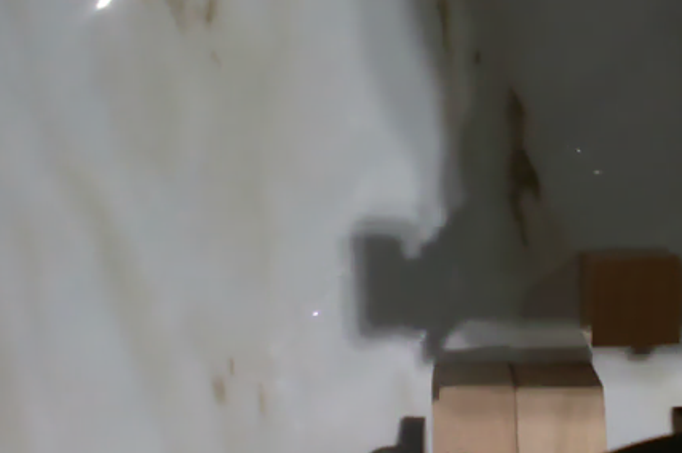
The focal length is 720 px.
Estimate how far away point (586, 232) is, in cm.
27.0
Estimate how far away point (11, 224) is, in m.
0.29
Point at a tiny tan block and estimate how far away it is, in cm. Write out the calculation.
Location: (631, 281)
Opposite edges: (631, 252), (631, 345)
Apparent span = 345 − 252 = 93 px
Physical span ≈ 3.1 cm
Distance = focal length × physical span / apparent span = 720 × 3.1 / 93 = 24.0 cm
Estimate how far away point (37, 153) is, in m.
0.28
